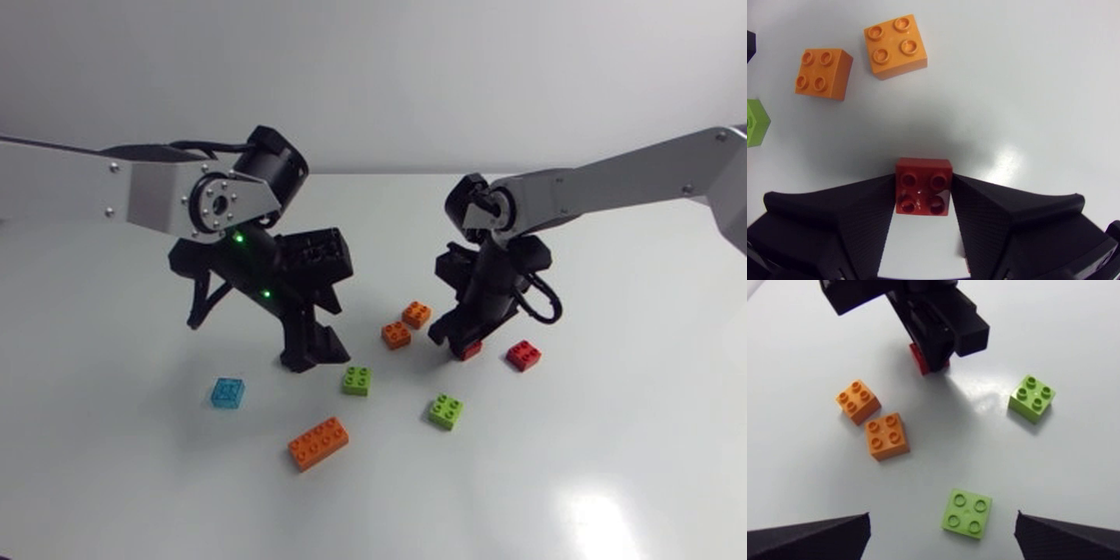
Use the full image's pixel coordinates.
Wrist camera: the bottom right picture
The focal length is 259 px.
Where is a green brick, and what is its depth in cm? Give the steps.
Location: (967, 511)
Edges: (945, 507), (986, 519)
Size in the image = sqrt((986 - 945)**2 + (519 - 507)**2) = 43 px
Actual size ~ 3.2 cm
Distance from the camera = focal length * actual size / size in the image = 259 * 3.2 / 43 = 19.3 cm
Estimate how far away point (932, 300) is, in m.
0.15
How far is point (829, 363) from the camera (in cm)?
27.8
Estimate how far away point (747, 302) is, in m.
0.41
